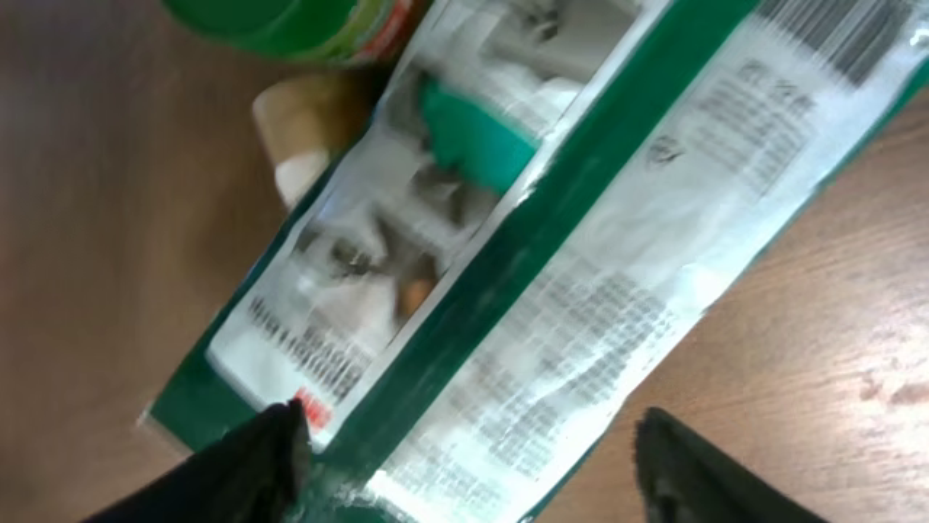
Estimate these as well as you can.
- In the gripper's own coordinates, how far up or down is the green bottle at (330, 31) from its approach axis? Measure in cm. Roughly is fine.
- 8 cm up.
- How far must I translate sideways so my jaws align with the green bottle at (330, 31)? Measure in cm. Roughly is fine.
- 4 cm left.
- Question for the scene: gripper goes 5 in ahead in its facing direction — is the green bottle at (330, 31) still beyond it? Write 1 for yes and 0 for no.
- 0
